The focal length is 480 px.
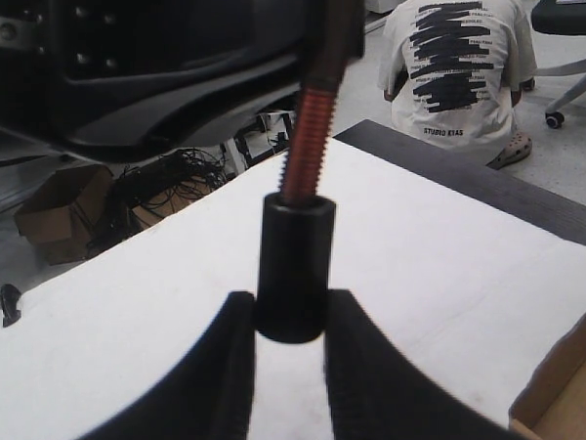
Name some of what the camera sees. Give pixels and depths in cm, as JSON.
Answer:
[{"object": "dark strip", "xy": [484, 182], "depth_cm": 59.0}, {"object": "black sleeve", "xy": [294, 265], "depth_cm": 10.9}]

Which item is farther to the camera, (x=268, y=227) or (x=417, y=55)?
(x=417, y=55)

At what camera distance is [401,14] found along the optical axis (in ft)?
5.044

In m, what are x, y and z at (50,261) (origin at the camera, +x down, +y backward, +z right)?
(0.174, -2.041, -1.027)

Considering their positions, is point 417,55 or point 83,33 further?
point 417,55

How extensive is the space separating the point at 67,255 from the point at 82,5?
2085 mm

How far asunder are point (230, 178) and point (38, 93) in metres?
2.026

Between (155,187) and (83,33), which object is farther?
(155,187)

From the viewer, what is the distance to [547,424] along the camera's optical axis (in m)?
0.344

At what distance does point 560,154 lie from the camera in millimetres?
1767

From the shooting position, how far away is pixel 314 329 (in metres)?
0.114

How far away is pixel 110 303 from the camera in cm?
58.1

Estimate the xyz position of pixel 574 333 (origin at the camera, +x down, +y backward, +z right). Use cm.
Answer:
(8.3, -35.7, 20.5)

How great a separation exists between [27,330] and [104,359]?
14.2cm

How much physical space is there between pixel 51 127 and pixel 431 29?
1526 mm

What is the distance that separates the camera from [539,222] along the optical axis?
0.514m

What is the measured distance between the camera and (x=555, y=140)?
184.4cm

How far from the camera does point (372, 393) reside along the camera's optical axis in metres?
0.076
